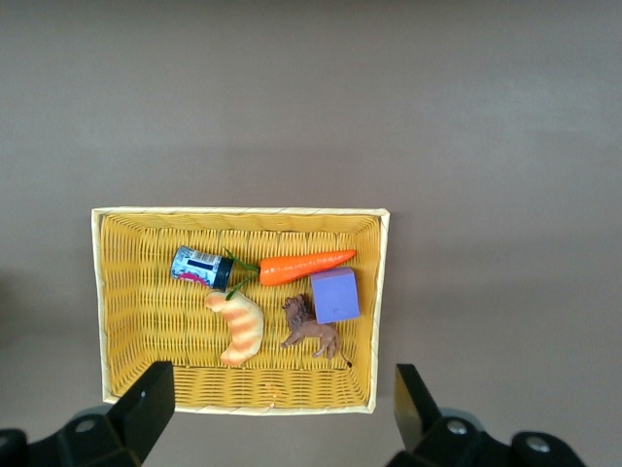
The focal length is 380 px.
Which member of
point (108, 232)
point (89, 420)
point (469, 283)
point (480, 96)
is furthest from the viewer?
point (469, 283)

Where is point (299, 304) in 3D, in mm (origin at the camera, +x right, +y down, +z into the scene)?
(-20, 100, 546)

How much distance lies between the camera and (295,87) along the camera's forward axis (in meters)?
0.53

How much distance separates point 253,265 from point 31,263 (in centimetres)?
33.5

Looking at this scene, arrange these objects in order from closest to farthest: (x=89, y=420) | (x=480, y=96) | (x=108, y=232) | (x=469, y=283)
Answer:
(x=89, y=420) → (x=108, y=232) → (x=480, y=96) → (x=469, y=283)

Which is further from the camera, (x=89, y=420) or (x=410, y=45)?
(x=410, y=45)

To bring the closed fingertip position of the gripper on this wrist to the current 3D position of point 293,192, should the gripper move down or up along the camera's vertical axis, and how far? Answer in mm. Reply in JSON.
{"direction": "up", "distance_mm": 122}

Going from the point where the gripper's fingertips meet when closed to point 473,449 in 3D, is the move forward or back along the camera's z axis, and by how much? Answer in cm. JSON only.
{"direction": "back", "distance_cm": 6.8}

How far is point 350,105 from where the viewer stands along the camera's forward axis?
53.6 centimetres

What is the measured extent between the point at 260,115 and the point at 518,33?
382mm

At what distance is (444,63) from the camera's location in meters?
0.53

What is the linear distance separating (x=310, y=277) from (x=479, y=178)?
0.947 ft

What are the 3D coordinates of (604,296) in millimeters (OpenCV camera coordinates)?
(456, 96, 582)

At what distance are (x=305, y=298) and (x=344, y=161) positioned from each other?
8.23 inches

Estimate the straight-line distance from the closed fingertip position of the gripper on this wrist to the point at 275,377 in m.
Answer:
0.44

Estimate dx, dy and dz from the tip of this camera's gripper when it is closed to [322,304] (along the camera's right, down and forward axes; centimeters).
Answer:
(2.3, 3.4, 34.8)

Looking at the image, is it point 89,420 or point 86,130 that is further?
point 86,130

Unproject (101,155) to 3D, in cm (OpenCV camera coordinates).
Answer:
(-30.6, -11.5, 53.9)

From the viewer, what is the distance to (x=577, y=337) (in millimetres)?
591

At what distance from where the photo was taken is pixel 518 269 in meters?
0.57

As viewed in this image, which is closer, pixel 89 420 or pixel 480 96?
pixel 89 420

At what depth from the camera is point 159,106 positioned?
53.1cm

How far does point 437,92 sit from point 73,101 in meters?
0.52

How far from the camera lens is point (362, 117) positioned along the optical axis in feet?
1.77

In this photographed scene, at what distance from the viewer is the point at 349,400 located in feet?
1.76

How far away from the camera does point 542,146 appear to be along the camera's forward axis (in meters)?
0.55

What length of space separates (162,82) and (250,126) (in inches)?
5.38
